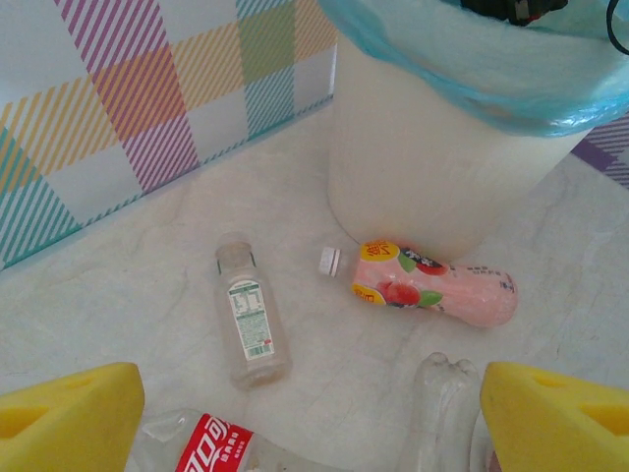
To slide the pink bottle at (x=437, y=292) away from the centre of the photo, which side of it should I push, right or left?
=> left
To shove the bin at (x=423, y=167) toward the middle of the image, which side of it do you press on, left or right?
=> right
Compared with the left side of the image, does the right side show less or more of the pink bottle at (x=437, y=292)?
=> more
